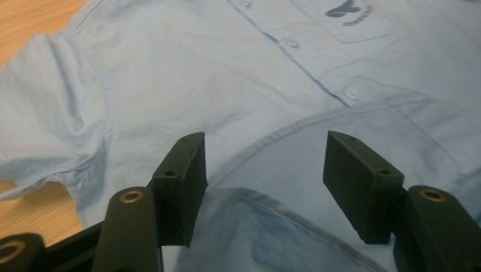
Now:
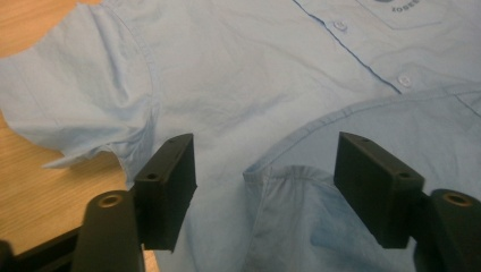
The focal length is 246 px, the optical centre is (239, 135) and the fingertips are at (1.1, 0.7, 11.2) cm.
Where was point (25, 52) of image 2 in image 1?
out of view
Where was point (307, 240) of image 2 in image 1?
[249, 256]
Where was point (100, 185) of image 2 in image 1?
[53, 213]
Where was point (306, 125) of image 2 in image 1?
[256, 142]
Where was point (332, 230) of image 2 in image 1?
[269, 246]
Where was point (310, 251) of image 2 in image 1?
[252, 266]
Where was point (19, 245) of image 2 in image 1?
out of view
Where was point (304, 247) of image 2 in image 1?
[247, 265]
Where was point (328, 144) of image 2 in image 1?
[275, 160]
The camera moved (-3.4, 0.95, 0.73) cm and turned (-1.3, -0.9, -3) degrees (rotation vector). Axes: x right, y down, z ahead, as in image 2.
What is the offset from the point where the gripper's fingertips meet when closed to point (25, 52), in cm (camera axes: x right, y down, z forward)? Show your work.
In image 1: out of view, so can't triangulate
Estimated depth ≈ 20.2 cm
Right of the camera ≈ -17.8 cm
Down from the camera ≈ -6.9 cm
Offset = (right, down, depth) - fingertips = (-17.8, -6.9, 20.2) - (1.1, 0.7, 11.2) = (-18.9, -7.6, 9.0) cm
Between the fingers? no
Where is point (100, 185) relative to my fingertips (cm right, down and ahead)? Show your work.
In image 1: (53, 213)
Lens distortion: small
Corrected for the turn = (53, 213) rotated by (1.3, 0.9, 3) degrees = (57, 197)
Shift in x = 57 - 100 = -43 px
Pixels from centre = 57 - 239 = -182 px
Depth = (focal length × move right - pixels from centre × move ahead) / shift = (246 × (-3.4) - (-182) × 0.73) / (-43) = (-836.4 - (-132.86)) / (-43) = -703.54 / (-43) = 16.4 cm
Right of the camera = (x - centre x) × depth / focal length = (100 - 239) × 16.4 / 246 = -9.3 cm
Down from the camera = (y - centre y) × depth / focal length = (185 - 135) × 16.4 / 246 = 3.3 cm
Offset = (right, down, depth) - fingertips = (-9.3, 3.3, 16.4) - (1.1, 0.7, 11.2) = (-10.4, 2.6, 5.2) cm
Between the fingers? no
